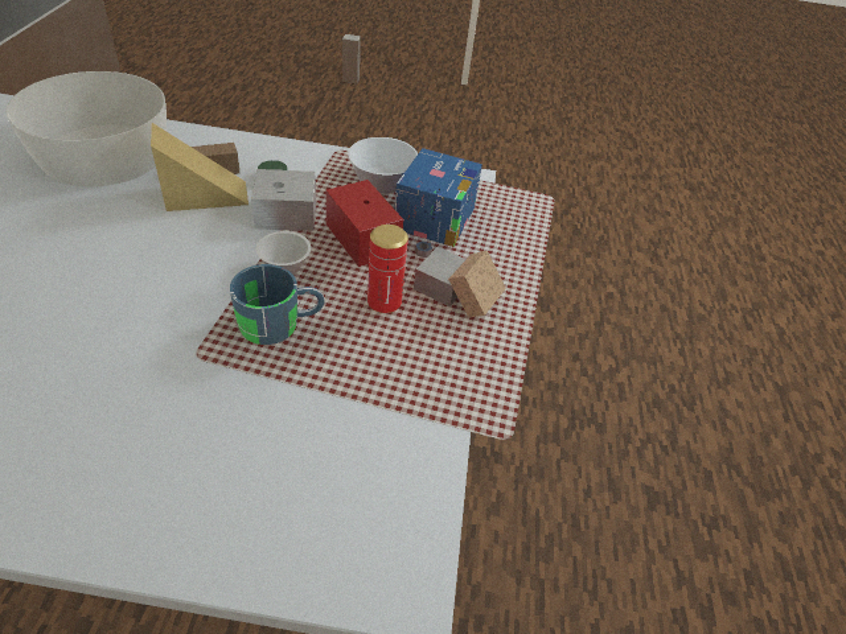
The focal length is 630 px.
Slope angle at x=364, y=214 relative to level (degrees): 0°
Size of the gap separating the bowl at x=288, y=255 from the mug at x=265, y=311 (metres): 0.038m
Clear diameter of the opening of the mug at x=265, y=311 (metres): 0.082m
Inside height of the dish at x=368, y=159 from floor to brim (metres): 0.050m
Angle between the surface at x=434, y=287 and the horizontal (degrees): 90°
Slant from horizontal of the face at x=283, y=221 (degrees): 90°
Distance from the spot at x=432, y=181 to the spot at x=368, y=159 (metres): 0.223m
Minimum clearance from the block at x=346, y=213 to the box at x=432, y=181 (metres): 0.022m
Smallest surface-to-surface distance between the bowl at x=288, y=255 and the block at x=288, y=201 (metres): 0.059m
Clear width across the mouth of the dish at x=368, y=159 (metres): 0.125m
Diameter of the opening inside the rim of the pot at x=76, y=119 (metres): 0.251m
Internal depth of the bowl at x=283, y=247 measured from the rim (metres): 0.035m
